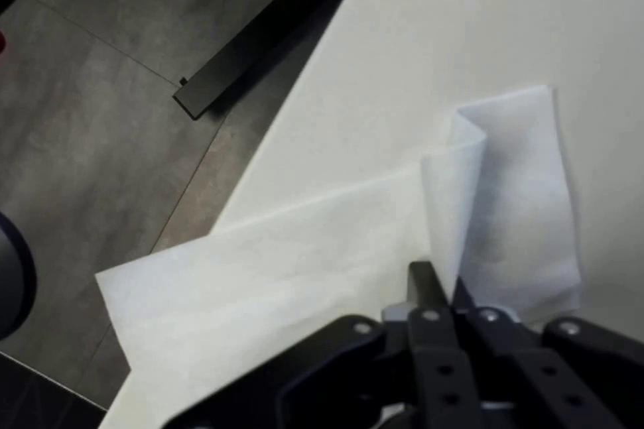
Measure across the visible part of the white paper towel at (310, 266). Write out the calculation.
Actual span ≈ 16.9 cm
Edges: (115, 327), (565, 187)
Span in pixels = sqrt((565 - 115)^2 + (327 - 187)^2) = 471 px
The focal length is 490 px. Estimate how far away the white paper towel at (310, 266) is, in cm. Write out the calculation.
Depth = focal length * actual span / span in pixels = 490 * 16.9 / 471 = 17.6 cm
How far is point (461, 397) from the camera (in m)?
0.09
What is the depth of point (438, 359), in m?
0.10
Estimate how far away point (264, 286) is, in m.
0.18
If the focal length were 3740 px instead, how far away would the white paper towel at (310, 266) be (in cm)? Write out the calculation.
Depth = focal length * actual span / span in pixels = 3740 * 16.9 / 471 = 134.2 cm
